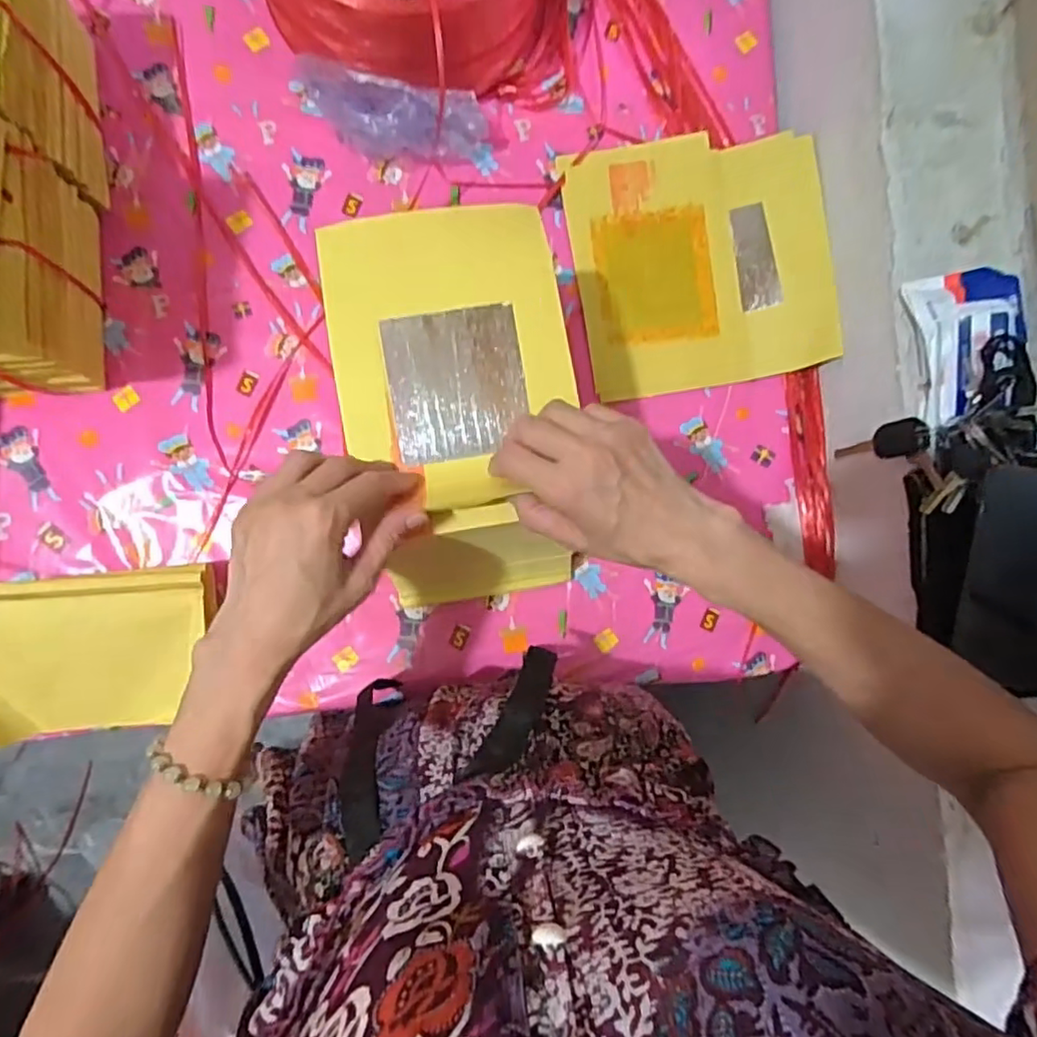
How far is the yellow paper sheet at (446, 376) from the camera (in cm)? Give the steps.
Edge pixels: (433, 208), (478, 507)
Actual size ≈ 20.3 cm
Size in pixels = sqrt((478 - 433)^2 + (507 - 208)^2) = 302 px
Focal length ≈ 640 px
Depth = focal length * actual size / size in pixels = 640 * 20.3 / 302 = 43.0 cm
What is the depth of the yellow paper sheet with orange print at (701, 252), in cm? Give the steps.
Edge pixels: (575, 276), (829, 233)
Actual size ≈ 26.4 cm
Size in pixels = sqrt((829 - 575)^2 + (276 - 233)^2) = 258 px
Depth = focal length * actual size / size in pixels = 640 * 26.4 / 258 = 65.5 cm
